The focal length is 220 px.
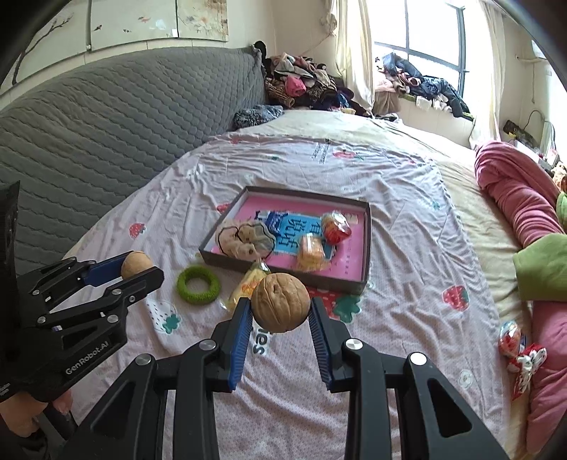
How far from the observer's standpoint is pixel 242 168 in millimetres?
643

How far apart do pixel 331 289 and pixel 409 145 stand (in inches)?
37.87

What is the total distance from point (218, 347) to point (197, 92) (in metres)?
1.186

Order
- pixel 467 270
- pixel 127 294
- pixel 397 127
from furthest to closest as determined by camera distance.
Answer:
1. pixel 397 127
2. pixel 467 270
3. pixel 127 294

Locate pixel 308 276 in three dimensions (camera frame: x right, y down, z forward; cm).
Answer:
(4.2, 4.7, 34.1)

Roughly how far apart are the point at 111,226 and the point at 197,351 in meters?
0.587

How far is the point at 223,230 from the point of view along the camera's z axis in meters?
0.364

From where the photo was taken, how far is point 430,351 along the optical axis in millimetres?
236

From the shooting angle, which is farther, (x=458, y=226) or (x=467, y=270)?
(x=458, y=226)

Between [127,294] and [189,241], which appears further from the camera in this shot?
[189,241]

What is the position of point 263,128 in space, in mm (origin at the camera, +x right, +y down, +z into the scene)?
(-98, -644, 1050)

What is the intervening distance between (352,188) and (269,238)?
0.287m

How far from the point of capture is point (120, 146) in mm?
556

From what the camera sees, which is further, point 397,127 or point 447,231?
point 397,127

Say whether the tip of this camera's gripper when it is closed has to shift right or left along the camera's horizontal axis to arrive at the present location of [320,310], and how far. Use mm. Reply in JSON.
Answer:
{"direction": "right", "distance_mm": 18}

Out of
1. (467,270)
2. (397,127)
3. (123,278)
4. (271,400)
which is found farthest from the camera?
(397,127)

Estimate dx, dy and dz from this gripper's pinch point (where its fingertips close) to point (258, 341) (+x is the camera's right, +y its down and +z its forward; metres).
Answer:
(-0.033, 0.096, 0.154)

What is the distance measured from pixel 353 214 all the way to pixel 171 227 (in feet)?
1.393

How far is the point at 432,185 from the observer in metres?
0.555

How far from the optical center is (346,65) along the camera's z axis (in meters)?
1.657

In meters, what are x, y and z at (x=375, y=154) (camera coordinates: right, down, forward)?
(0.359, -0.358, 0.723)

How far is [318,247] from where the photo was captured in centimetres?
36.1

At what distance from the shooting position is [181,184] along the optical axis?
0.613 m

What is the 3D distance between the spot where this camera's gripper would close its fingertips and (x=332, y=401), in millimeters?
181

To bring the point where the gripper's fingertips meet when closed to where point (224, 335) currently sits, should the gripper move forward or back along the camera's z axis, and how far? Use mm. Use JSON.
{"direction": "back", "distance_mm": 43}

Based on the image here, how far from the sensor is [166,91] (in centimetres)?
66.4

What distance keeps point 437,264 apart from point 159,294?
53.2cm
